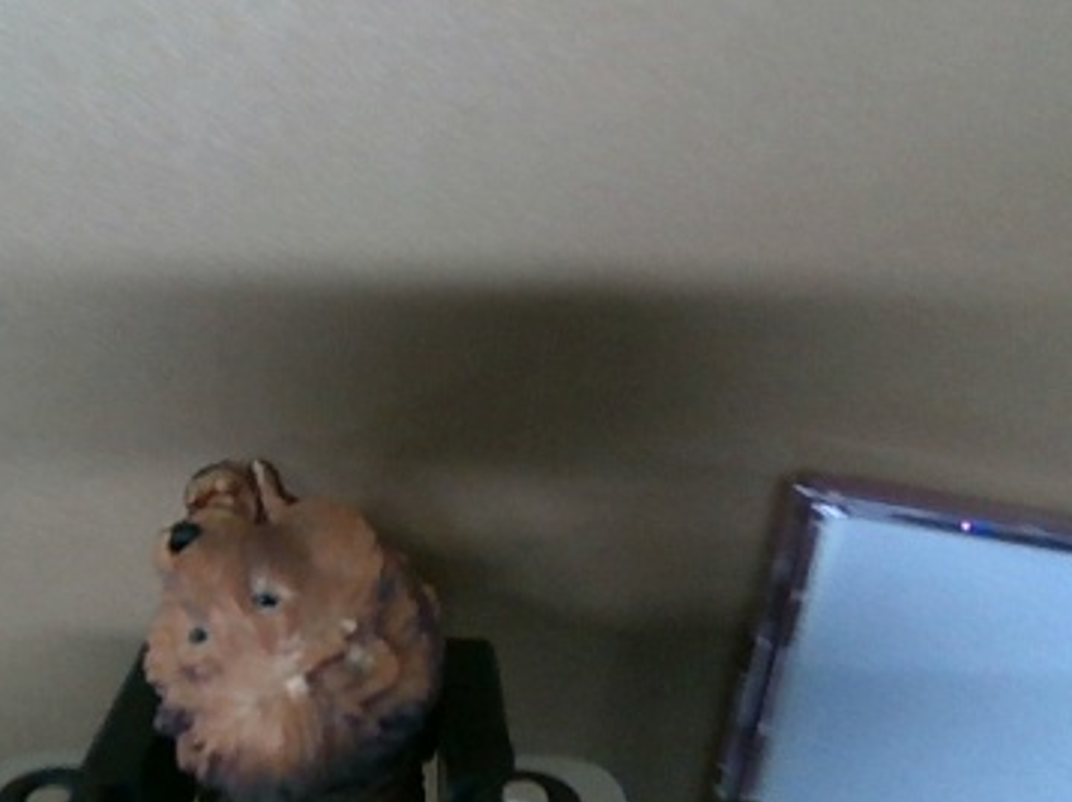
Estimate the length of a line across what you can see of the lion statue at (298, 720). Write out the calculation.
Physical span ≈ 3.1 cm
Edges: (156, 710), (425, 729)
Span in the image = √((425 − 156)² + (729 − 710)²) = 270 px
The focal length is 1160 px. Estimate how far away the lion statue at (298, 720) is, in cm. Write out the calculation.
Distance = focal length × physical span / span in the image = 1160 × 3.1 / 270 = 13.3 cm
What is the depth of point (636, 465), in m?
0.184
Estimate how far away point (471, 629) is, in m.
0.186
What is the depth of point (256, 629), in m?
0.130
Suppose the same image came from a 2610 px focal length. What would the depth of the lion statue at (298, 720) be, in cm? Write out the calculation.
Distance = focal length × physical span / span in the image = 2610 × 3.1 / 270 = 30.0 cm
